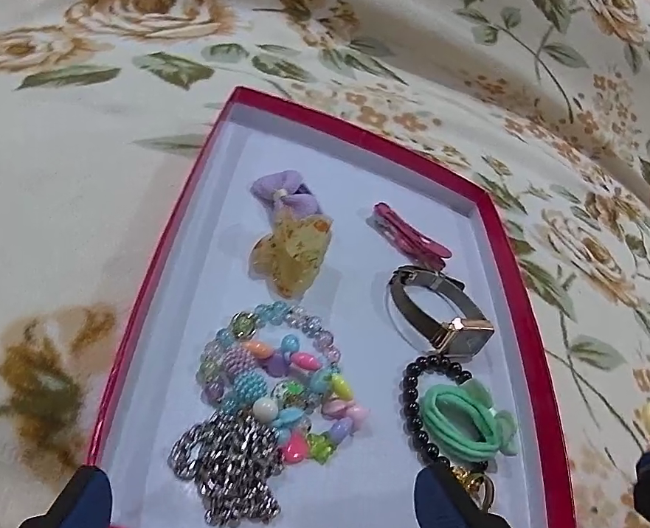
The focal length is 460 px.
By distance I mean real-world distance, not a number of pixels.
Checking: how far is the spot at (363, 17) from the spot at (99, 116)?
Answer:
Approximately 0.352 m.
Give the 3D distance separating the spot at (204, 355) and the spot at (586, 377).
Answer:
Approximately 0.277 m.
Does the spot at (586, 377) fall at a range of less than 0.6 m from the camera? (Y/N)
Answer:
Y.
Between the spot at (59, 60) and the spot at (126, 158), how far is it?
Answer:
Approximately 0.200 m.
what is distance of the spot at (204, 355) to the camera
Answer:
Approximately 0.180 m.
What's the range from the camera to the spot at (452, 93)?
Answer:
Approximately 0.556 m.
For this image, is the camera closer to the spot at (363, 17) or not, when compared with the spot at (99, 116)? (Y/N)
Answer:
N.
